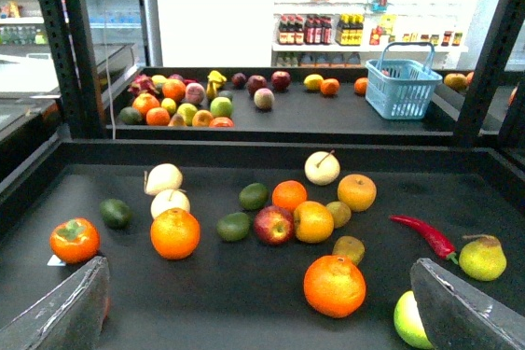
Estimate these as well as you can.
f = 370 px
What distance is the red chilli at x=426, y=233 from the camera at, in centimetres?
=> approximately 76.0 cm
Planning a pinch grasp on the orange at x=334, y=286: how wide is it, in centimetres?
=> approximately 9.8 cm
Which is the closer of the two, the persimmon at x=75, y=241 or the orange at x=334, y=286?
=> the orange
